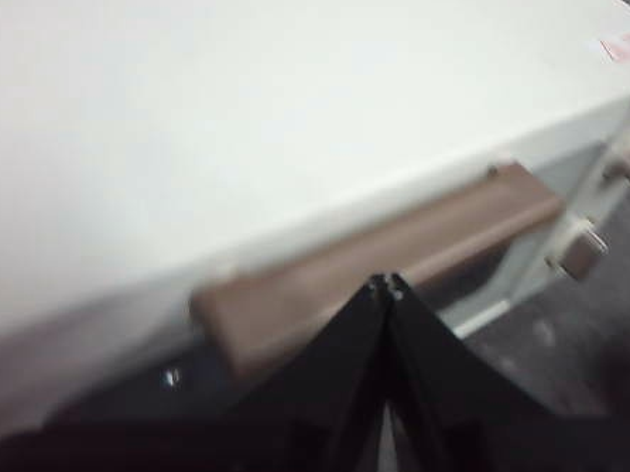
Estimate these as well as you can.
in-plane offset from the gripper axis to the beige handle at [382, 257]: 2 mm left, 29 mm down.
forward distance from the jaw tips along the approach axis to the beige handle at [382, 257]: 78 mm.
